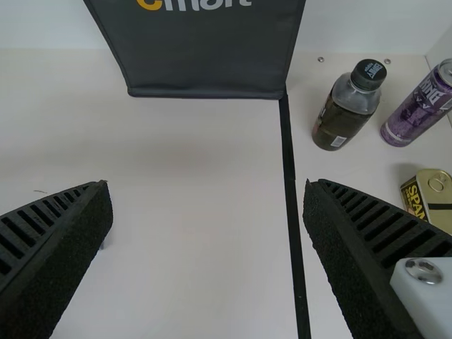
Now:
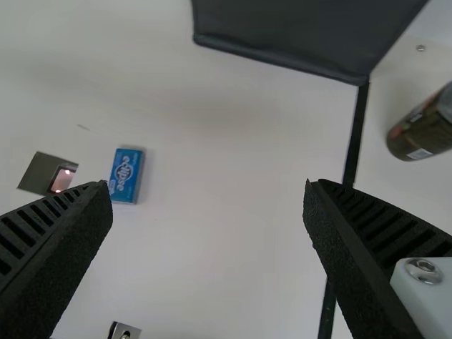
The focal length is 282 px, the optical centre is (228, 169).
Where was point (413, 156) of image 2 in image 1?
[335, 144]
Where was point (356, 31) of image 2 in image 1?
[257, 56]
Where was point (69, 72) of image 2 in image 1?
[19, 146]
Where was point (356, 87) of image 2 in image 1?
[277, 101]
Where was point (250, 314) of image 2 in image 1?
[231, 322]
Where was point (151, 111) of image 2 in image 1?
[102, 162]
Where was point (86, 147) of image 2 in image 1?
hidden
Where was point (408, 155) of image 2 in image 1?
[331, 145]
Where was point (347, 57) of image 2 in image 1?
[259, 78]
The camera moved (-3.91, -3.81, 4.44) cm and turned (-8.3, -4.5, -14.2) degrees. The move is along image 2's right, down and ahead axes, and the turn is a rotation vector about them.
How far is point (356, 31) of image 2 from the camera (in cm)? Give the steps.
In image 1: (257, 56)
Lens distortion: small
With the camera's turn undone = (257, 56) rotated by (8.3, 4.5, 14.2) degrees = (317, 18)
Parallax in x = 317 - 356 = -39 px
Pixels from centre = 317 - 228 = 89 px
Depth = (focal length * move right - pixels from centre * move ahead) / parallax = (282 * (-3.91) - 89 * 4.44) / (-39) = (-1102.62 - 395.16) / (-39) = -1497.78 / (-39) = 38.4 cm
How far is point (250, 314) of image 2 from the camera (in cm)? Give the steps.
In image 1: (231, 322)
Lens distortion: small
With the camera's turn undone = (231, 322) rotated by (8.3, 4.5, 14.2) degrees = (222, 272)
Parallax in y = 272 - 314 = -42 px
Pixels from centre = 272 - 169 = 103 px
Depth = (focal length * move down - pixels from centre * move ahead) / parallax = (282 * (-3.81) - 103 * 4.44) / (-42) = (-1074.42 - 457.32) / (-42) = -1531.74 / (-42) = 36.5 cm
